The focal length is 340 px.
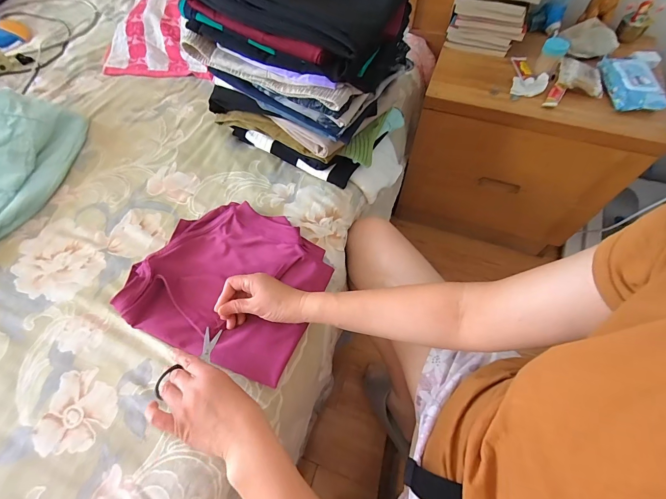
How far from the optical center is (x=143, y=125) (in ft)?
2.47

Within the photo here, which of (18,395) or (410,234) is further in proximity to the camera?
(410,234)

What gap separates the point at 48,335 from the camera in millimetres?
502

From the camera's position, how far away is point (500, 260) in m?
1.09

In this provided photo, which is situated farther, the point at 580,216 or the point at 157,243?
the point at 580,216

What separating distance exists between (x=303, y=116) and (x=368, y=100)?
0.12 m

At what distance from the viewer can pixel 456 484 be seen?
1.228 ft

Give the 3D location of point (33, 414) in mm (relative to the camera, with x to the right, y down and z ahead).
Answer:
(-413, 227, 446)

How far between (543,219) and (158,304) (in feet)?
3.12

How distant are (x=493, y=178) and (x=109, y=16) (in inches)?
47.33

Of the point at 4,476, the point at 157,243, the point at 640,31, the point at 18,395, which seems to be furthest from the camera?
the point at 640,31

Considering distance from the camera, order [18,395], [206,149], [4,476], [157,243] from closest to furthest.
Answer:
1. [4,476]
2. [18,395]
3. [157,243]
4. [206,149]

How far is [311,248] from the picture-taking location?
581mm

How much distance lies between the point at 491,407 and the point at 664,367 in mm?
192

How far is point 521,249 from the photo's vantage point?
1095 mm

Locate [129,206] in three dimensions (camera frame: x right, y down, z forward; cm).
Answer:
(-39.1, -8.3, 62.9)

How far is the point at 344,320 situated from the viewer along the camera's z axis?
0.47 meters

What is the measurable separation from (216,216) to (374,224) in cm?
30.3

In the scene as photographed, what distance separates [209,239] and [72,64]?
0.73m

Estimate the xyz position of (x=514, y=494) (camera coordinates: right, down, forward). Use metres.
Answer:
(0.154, 0.209, 0.293)

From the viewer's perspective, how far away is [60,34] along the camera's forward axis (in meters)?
0.95

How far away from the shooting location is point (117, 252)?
1.902 feet

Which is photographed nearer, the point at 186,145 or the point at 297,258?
the point at 297,258
